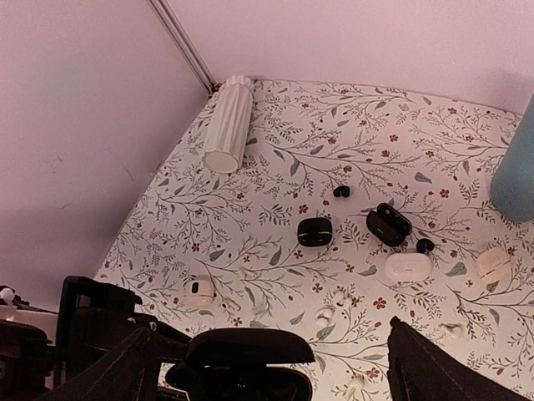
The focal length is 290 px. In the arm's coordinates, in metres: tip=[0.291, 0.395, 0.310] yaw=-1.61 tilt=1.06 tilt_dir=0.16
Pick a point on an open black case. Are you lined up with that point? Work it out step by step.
Open black case: at (388, 222)
Where the gripper would land if lowered straight down: (280, 345)
Gap right in the picture: about 0.081 m
Gap up in the picture: about 0.173 m
Picture right, in the arm's axes = (cos(yaw), sin(yaw)) = (cos(-1.61), sin(-1.61)) = (-0.039, -0.999)
Picture up, in the arm's axes = (-sin(yaw), cos(yaw)) = (0.999, -0.039)
Move = gap right * picture right + gap up * picture up = 0.081 * (-0.039, -0.999) + 0.173 * (0.999, -0.039) = (0.170, -0.088) m
New position = tip + move = (0.291, 0.395) + (0.170, -0.088) = (0.461, 0.307) m
Distance to move = sqrt(0.170^2 + (-0.088)^2) = 0.191 m
Lined up (within 0.02 m)? 0.191 >= 0.02, so no
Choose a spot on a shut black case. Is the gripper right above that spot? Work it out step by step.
Shut black case: at (315, 231)
Where the gripper would land if lowered straight down: (280, 345)
Gap right in the picture: about -0.027 m (as if seen from straight overhead; perspective puts the point's pixel right of the landing spot)
Gap up in the picture: about 0.180 m
Picture right, in the arm's axes = (cos(yaw), sin(yaw)) = (cos(-1.61), sin(-1.61)) = (-0.039, -0.999)
Picture up, in the arm's axes = (-sin(yaw), cos(yaw)) = (0.999, -0.039)
Move = gap right * picture right + gap up * picture up = -0.027 * (-0.039, -0.999) + 0.180 * (0.999, -0.039) = (0.181, 0.020) m
New position = tip + move = (0.291, 0.395) + (0.181, 0.020) = (0.472, 0.415) m
Distance to move = sqrt(0.181^2 + 0.020^2) = 0.182 m
Lined up (within 0.02 m)? 0.182 >= 0.02, so no
